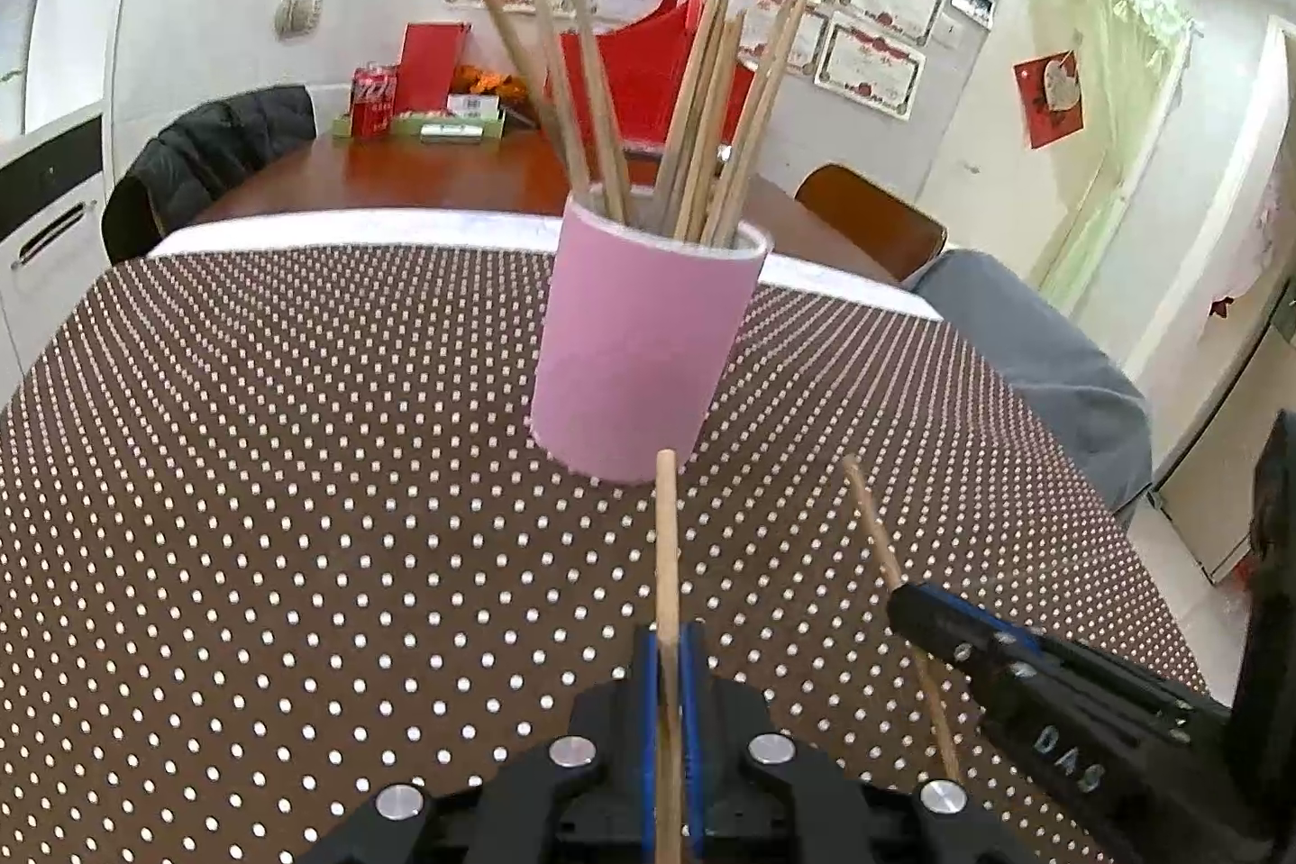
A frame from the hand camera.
> Judging by the image, how wide do you think the pink cup is in cm?
Around 8 centimetres
> What depth does the camera see the wooden chopstick at x=668, y=539 at in cm?
Around 15 centimetres
> From where the camera stands, is the dotted cloth or the red can closer?
The dotted cloth
> What's the depth to the pink cup in cm?
Around 19 centimetres
